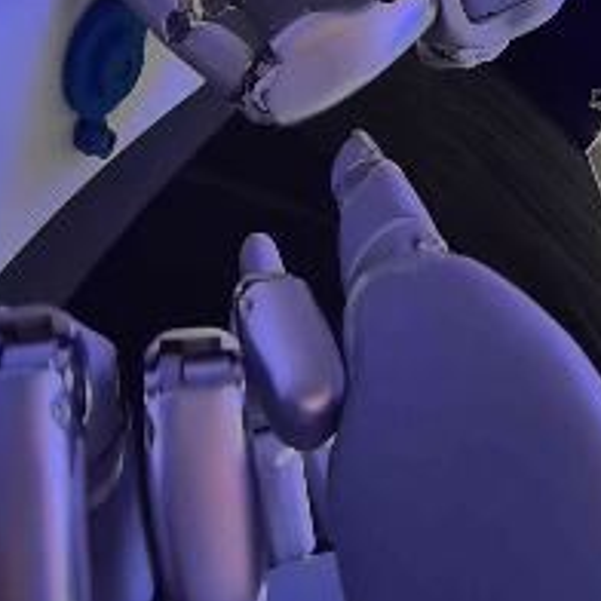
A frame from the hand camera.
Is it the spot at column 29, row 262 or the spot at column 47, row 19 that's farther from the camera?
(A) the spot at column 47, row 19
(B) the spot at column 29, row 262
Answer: (B)
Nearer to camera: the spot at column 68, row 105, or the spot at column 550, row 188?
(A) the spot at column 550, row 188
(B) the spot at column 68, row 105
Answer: (B)
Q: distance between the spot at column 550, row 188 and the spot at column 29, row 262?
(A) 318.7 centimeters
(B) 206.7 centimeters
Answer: (B)
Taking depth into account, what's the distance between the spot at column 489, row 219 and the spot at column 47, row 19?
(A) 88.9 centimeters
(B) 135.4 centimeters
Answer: (B)
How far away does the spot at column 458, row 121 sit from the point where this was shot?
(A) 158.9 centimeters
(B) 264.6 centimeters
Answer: (A)
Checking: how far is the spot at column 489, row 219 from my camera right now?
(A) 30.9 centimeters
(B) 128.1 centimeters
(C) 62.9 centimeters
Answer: (B)
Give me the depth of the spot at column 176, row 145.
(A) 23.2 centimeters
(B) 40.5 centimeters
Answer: (B)
